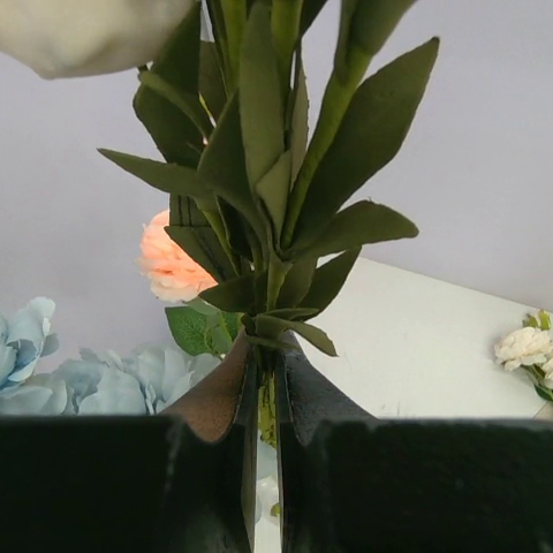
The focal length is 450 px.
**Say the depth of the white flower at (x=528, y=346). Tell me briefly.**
22 in from the camera.

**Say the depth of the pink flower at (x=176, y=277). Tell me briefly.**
10 in from the camera.

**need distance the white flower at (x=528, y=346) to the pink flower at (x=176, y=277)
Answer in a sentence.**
They're about 19 in apart.

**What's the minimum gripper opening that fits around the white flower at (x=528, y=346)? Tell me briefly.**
About 2 in across.

